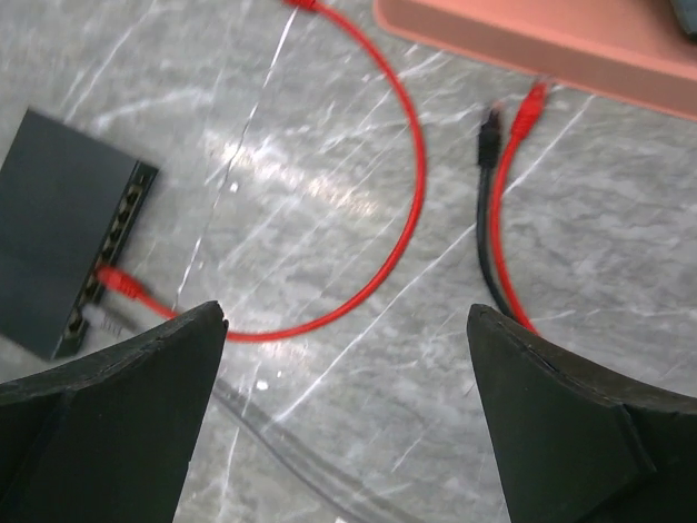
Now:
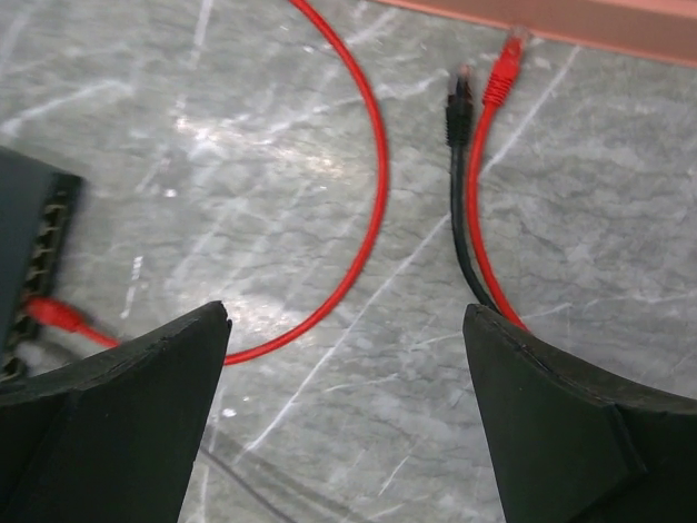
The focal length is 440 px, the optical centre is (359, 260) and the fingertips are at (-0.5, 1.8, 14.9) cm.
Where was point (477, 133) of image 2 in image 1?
[503, 159]
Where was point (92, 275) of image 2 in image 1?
[155, 252]
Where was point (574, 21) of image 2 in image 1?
[591, 73]
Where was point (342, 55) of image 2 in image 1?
[393, 85]
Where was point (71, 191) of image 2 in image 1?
[147, 179]
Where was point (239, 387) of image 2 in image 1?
[274, 363]
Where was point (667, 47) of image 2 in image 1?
[667, 101]
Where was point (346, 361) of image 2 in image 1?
[372, 346]
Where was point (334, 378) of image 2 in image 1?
[360, 361]
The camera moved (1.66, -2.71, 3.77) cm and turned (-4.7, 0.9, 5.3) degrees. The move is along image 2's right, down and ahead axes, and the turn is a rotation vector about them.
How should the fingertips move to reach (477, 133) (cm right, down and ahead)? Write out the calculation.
In image 1: (503, 159)
Lens distortion: small
Corrected for the turn = (503, 159) rotated by (4.7, -0.9, -5.3) degrees = (487, 108)
Parallax in y = 108 − 133 = -25 px
Pixels from centre = 108 − 260 = -152 px
Depth = (focal length × move down − pixels from centre × move ahead) ÷ parallax = (440 × (-2.71) − (-152) × 3.77) ÷ (-25) = (-1192.4 − (-573.04)) ÷ (-25) = -619.36 ÷ (-25) = 24.8 cm
Right of the camera = (x − centre x) × depth ÷ focal length = (477 − 359) × 24.8 ÷ 440 = 6.7 cm
Down from the camera = (y − centre y) × depth ÷ focal length = (133 − 260) × 24.8 ÷ 440 = -7.2 cm
Offset = (right, down, depth) − fingertips = (6.7, -7.2, 24.8) − (-0.5, 1.8, 14.9) = (7.2, -9.0, 9.9) cm
Between the fingers? no
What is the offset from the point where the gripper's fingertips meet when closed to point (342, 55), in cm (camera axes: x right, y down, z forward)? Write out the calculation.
In image 1: (393, 85)
Lens distortion: small
Corrected for the turn = (393, 85) rotated by (4.7, -0.9, -5.3) degrees = (369, 40)
Parallax in x = 369 − 342 = 27 px
Pixels from centre = 369 − 359 = 10 px
Depth = (focal length × move right − pixels from centre × move ahead) ÷ parallax = (440 × 1.66 − 10 × 3.77) ÷ 27 = (730.4 − 37.7) ÷ 27 = 692.7 ÷ 27 = 25.7 cm
Right of the camera = (x − centre x) × depth ÷ focal length = (342 − 359) × 25.7 ÷ 440 = -1.0 cm
Down from the camera = (y − centre y) × depth ÷ focal length = (55 − 260) × 25.7 ÷ 440 = -12.0 cm
Offset = (right, down, depth) − fingertips = (-1.0, -12.0, 25.7) − (-0.5, 1.8, 14.9) = (-0.5, -13.8, 10.8) cm
Between the fingers? no
